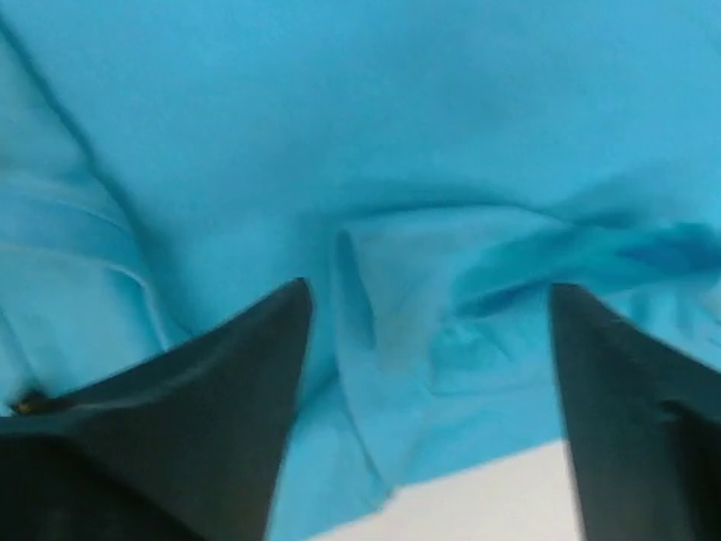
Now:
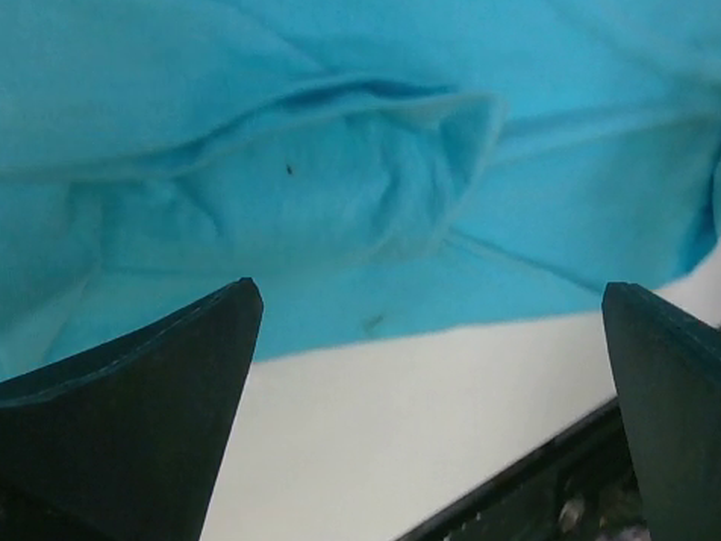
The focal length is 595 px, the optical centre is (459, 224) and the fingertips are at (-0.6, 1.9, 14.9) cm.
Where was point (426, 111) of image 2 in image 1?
[661, 239]
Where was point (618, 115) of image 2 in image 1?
out of view
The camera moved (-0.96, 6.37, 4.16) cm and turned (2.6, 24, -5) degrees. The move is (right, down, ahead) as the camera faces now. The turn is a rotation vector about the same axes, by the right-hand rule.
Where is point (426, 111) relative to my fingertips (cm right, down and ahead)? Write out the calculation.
In image 1: (661, 239)
Lens distortion: small
Without the rotation = (661, 239) rotated by (-2.6, -24, 5) degrees = (402, 271)
Shift in y = 271 - 111 = 160 px
Pixels from centre = 271 - 224 = 47 px
Depth = (focal length × move down - pixels from centre × move ahead) / shift = (595 × 6.37 - 47 × 4.16) / 160 = (3790.15 - 195.52) / 160 = 3594.63 / 160 = 22.5 cm
Right of the camera = (x - centre x) × depth / focal length = (426 - 459) × 22.5 / 595 = -1.2 cm
Down from the camera = (y - centre y) × depth / focal length = (111 - 224) × 22.5 / 595 = -4.3 cm
Offset = (right, down, depth) - fingertips = (-1.2, -4.3, 22.5) - (-0.6, 1.9, 14.9) = (-0.6, -6.2, 7.6) cm
Is that point where the fingertips would close? no
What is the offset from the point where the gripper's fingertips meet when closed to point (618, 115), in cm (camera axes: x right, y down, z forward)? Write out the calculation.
In image 1: out of view, so can't triangulate
Depth ≈ 31.9 cm
Right of the camera = (x - centre x) × depth / focal length = (618 - 459) × 31.9 / 595 = 8.5 cm
Down from the camera = (y - centre y) × depth / focal length = (115 - 224) × 31.9 / 595 = -5.8 cm
Offset = (right, down, depth) - fingertips = (8.5, -5.8, 31.9) - (-0.6, 1.9, 14.9) = (9.1, -7.7, 17.0) cm
Is that point where the fingertips would close? no
